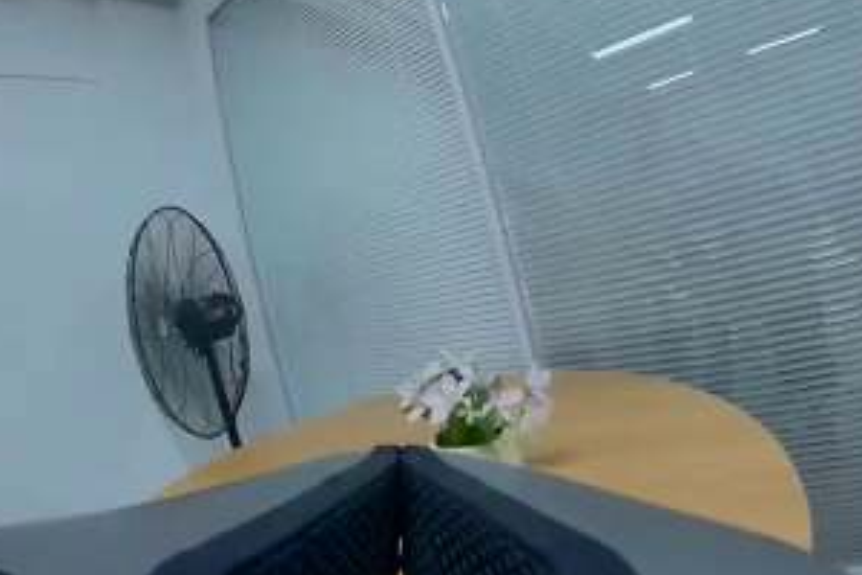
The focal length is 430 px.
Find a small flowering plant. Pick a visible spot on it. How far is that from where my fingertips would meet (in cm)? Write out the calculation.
Where the fingertips would meet: pixel (374, 437), depth ≈ 10.7 cm
Small flowering plant: pixel (472, 415), depth ≈ 48.6 cm
Forward = object depth - fingertip depth = 48.6 - 10.7 = 37.9 cm
Right of the fingertips ≈ 9.2 cm
Down from the fingertips ≈ 16.2 cm
Total distance = √(forward² + right² + down²) = √(37.9² + 9.2² + 16.2²) = 42.2 cm
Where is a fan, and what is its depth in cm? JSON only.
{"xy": [185, 317], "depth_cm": 132.0}
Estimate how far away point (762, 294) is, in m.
0.726
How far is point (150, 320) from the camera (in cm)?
130.7
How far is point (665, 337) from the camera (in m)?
0.856
